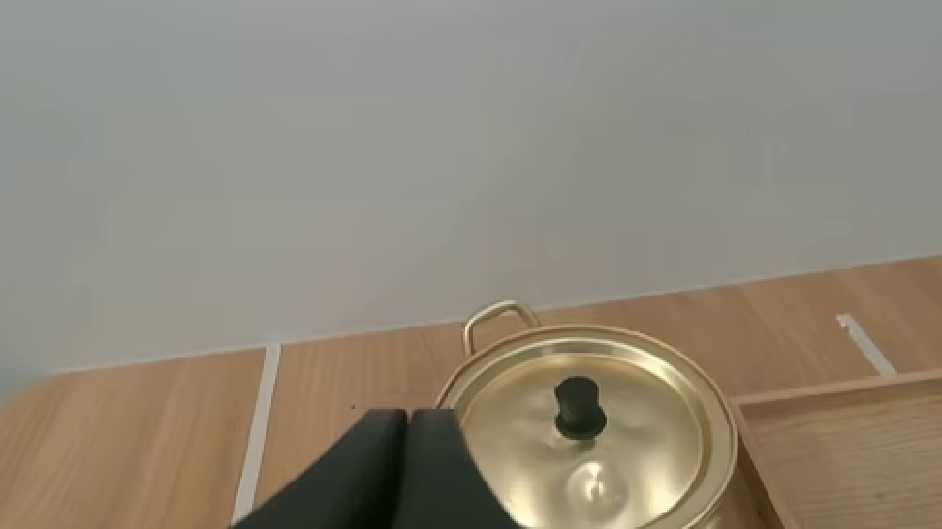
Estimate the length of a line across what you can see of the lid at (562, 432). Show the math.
True span ≈ 16.4 cm
Endpoints: (446, 389), (722, 491)
Span in the image = √((722 - 446)² + (491 - 389)²) = 294 px
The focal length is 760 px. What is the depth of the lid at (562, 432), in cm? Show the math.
Distance from the camera = focal length × true span / span in the image = 760 × 16.4 / 294 = 42.4 cm
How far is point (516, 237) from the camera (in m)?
0.581
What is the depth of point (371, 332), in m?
0.617
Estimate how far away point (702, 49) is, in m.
0.511
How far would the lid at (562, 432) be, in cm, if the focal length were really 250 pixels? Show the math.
Distance from the camera = focal length × true span / span in the image = 250 × 16.4 / 294 = 13.9 cm
